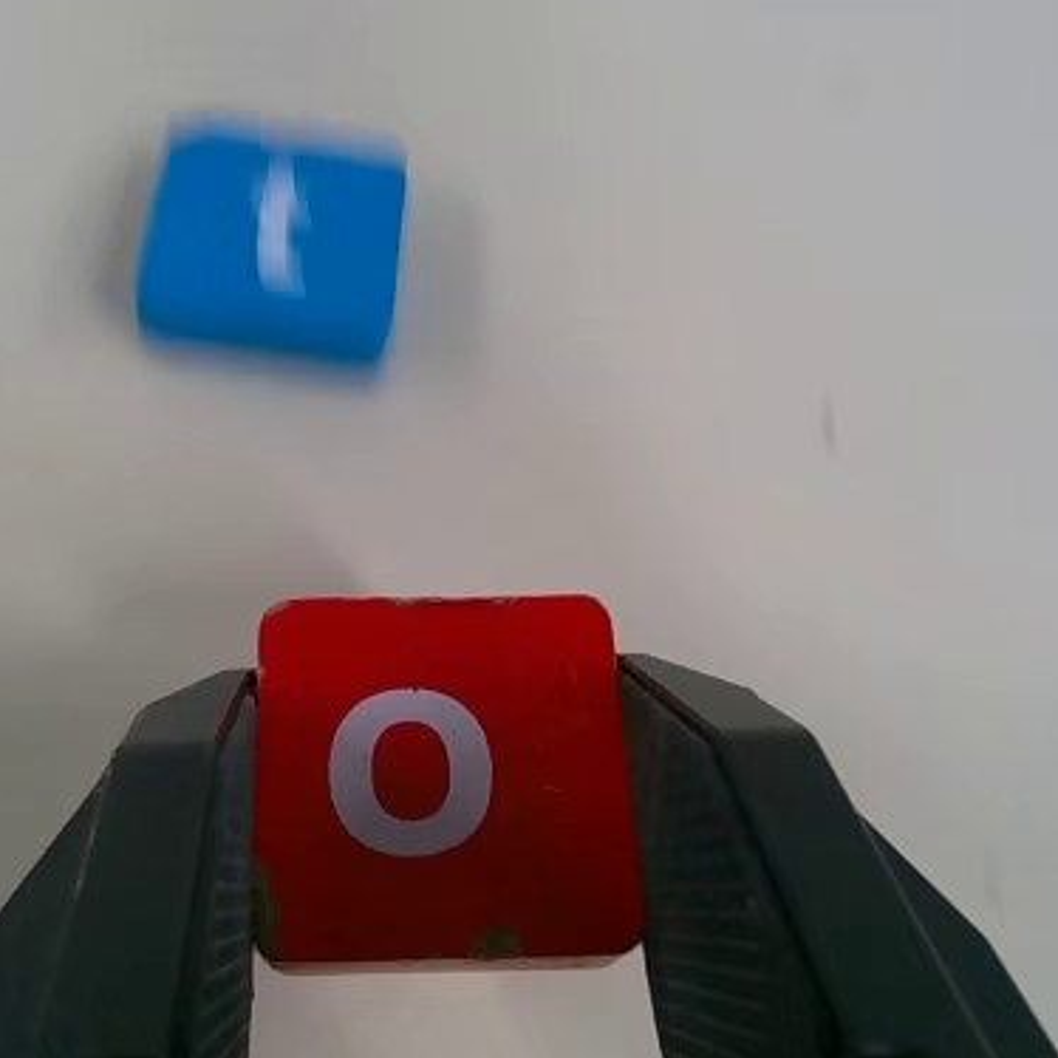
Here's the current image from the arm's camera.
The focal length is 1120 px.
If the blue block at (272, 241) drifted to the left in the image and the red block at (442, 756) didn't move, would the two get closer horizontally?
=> No
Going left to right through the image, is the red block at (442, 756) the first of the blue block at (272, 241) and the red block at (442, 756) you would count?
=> No
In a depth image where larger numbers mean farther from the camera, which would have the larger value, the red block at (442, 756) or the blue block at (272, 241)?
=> The blue block
